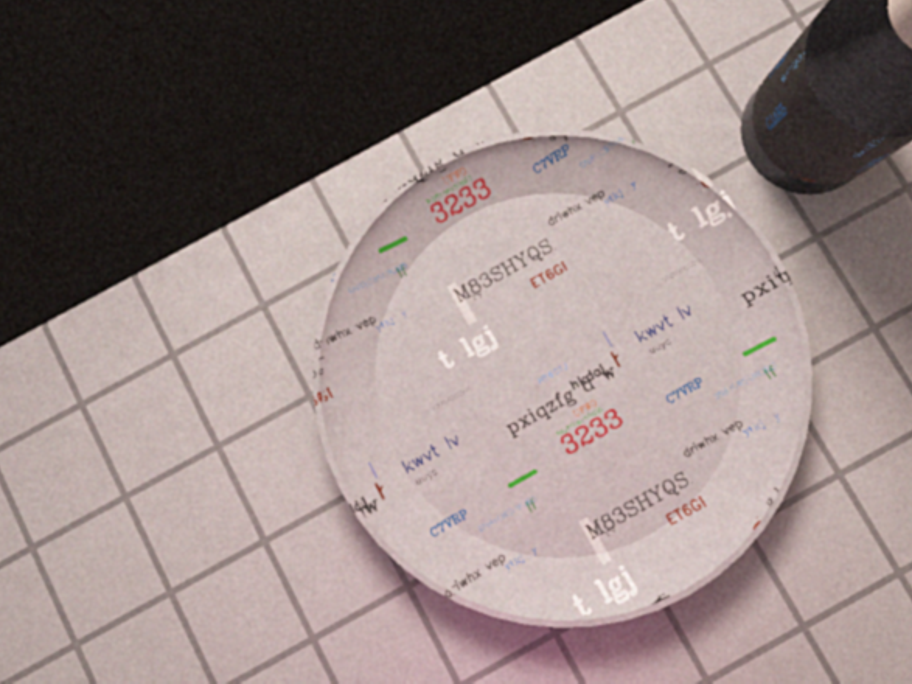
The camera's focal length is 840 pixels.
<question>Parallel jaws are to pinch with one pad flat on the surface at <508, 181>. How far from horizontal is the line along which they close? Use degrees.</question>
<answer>64</answer>
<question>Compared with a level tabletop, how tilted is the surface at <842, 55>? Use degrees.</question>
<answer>60</answer>
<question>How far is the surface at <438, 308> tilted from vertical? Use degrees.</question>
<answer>90</answer>
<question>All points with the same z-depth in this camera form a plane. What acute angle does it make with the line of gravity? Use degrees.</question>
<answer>84</answer>
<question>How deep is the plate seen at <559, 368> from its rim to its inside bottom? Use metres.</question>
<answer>0.012</answer>
